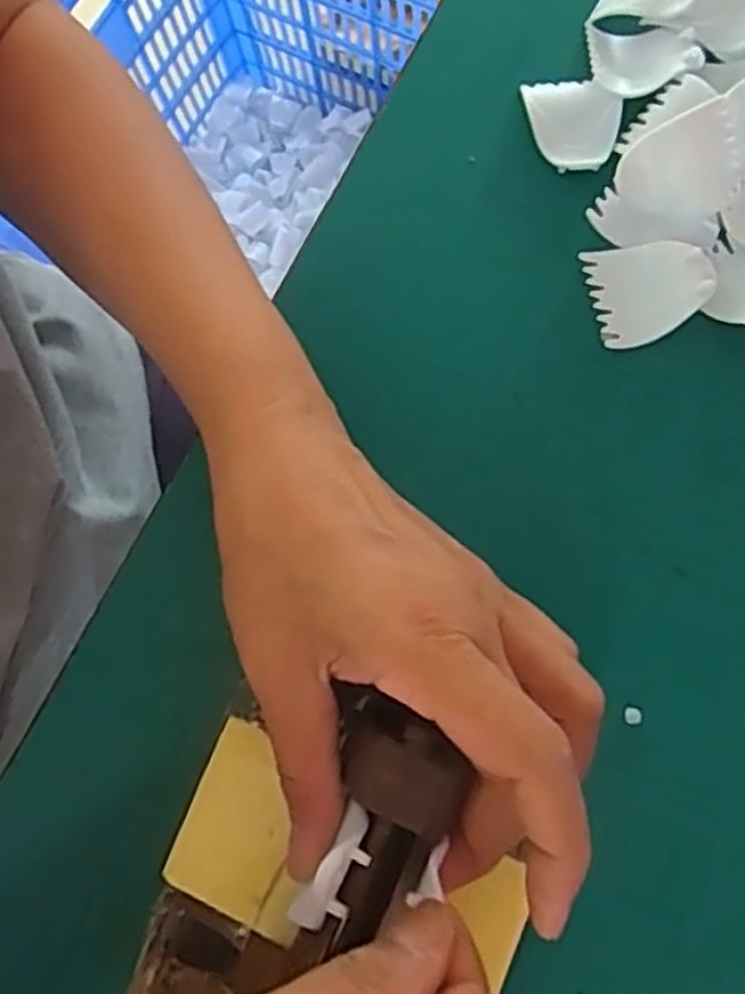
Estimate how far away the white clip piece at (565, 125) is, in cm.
34.0
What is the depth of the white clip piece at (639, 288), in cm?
31.8
